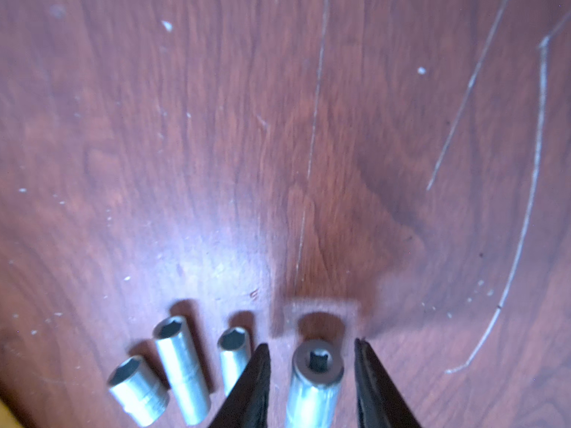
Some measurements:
To set a sponge in the opposite half of the image from the long socket at <170, 334>, should the robot put it in the left or right half?
Right.
If the left and right halves of the photo were swapped, would the smaller socket at <136, 388> end up in the right half?
Yes.
